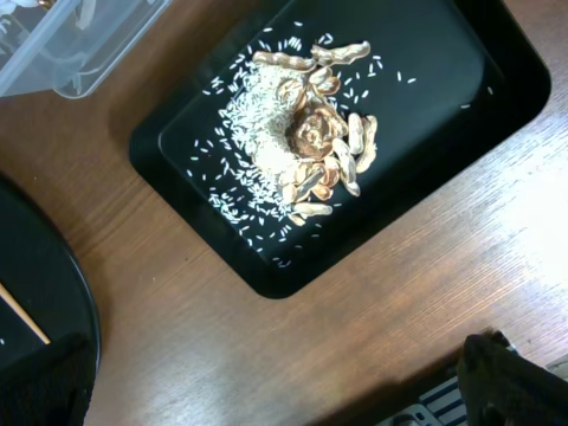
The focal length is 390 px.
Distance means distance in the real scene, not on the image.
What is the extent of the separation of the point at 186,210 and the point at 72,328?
8.16 inches

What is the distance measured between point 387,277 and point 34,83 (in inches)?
12.96

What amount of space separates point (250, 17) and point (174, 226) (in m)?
0.193

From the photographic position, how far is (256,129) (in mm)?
318

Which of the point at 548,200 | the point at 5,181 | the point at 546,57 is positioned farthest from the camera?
the point at 5,181

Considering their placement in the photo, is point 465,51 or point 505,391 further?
point 465,51

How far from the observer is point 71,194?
35.8cm

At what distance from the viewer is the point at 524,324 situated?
369 millimetres

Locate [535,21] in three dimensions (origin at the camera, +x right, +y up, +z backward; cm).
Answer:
(18.5, 14.0, -28.3)

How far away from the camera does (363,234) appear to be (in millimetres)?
328

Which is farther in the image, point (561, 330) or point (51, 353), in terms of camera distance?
point (561, 330)

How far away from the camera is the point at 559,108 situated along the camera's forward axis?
0.302 metres

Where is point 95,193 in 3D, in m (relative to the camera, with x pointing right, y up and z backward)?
(-0.177, 0.018, -0.356)

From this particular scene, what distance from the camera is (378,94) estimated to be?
30.5 cm

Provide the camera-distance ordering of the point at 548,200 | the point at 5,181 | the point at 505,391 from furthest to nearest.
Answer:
the point at 5,181 > the point at 548,200 > the point at 505,391

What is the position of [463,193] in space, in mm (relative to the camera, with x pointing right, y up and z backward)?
(153, 17, -331)

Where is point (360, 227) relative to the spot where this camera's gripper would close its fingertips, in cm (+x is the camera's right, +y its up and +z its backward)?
(6.9, 2.2, -24.1)

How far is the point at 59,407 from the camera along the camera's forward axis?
8.1cm

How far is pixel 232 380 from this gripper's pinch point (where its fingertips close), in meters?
0.361

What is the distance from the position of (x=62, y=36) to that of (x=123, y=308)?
0.261 m

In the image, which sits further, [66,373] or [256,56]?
[256,56]

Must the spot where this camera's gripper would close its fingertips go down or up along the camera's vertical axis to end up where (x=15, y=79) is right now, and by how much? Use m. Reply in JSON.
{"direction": "up", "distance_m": 0.116}

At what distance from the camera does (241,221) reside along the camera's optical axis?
1.149ft

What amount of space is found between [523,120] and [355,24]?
140mm

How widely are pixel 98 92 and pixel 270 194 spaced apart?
0.171 metres

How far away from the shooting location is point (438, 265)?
1.165 feet

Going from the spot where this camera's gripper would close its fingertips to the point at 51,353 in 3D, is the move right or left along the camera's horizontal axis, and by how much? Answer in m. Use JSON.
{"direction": "left", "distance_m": 0.046}
